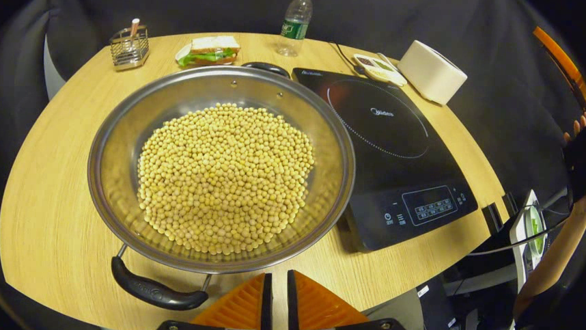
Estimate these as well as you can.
Between the pot at [220, 169] and point [322, 186], how far is it? (in cm)
=> Around 11.2 centimetres
Checking: how far is point [453, 233] from my camera right now? (in cm)
=> Around 27.3 centimetres
Camera-to-pot at [220, 169] range? (in cm)
=> Around 23.1 centimetres
What's the range from the camera to point [236, 190]? (in cm)
=> Around 22.1 centimetres
